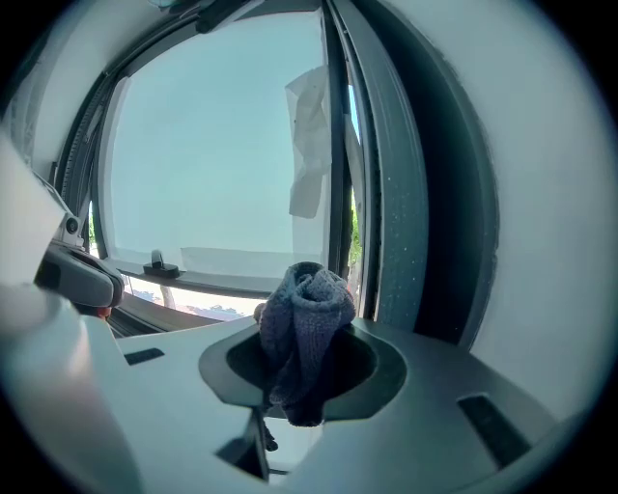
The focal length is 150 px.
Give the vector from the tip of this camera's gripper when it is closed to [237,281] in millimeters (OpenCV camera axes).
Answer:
(-135, 24, 161)

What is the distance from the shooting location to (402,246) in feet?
0.229

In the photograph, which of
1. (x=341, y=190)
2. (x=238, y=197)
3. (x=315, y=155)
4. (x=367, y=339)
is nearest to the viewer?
(x=367, y=339)

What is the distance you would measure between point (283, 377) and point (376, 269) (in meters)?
0.085

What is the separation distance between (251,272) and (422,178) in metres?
0.297

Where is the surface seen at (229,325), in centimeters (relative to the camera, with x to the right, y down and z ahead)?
(-4.4, 4.7, 6.9)

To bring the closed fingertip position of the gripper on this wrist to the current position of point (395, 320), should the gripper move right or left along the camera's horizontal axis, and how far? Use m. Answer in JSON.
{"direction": "right", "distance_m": 0.058}

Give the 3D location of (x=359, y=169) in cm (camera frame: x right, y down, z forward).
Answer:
(5.6, -8.0, 14.4)

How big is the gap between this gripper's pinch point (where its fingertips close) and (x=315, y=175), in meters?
0.137

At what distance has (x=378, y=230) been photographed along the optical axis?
0.084 m

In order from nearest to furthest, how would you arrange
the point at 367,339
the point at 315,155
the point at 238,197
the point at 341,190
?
the point at 367,339 → the point at 315,155 → the point at 341,190 → the point at 238,197

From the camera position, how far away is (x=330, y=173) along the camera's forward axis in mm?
191

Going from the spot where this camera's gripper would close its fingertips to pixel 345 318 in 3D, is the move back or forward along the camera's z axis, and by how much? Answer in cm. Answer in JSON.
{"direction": "back", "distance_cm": 3.6}

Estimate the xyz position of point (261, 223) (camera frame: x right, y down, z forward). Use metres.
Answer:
(-0.086, -0.035, 0.259)

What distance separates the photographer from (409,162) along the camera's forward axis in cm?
6.6

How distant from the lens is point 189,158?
0.227 meters

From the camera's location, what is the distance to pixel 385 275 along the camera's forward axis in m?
0.070

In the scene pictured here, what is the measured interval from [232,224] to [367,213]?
25.1cm

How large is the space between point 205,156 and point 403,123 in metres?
0.323

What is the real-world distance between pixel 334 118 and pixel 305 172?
0.343 ft

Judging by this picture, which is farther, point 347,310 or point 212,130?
point 212,130

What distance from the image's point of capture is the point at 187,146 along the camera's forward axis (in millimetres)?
221

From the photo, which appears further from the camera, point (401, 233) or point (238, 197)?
point (238, 197)

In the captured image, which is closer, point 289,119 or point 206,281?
point 289,119

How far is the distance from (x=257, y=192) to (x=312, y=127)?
0.140 meters

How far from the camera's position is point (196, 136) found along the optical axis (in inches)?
8.54

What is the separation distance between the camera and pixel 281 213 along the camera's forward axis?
0.254 metres
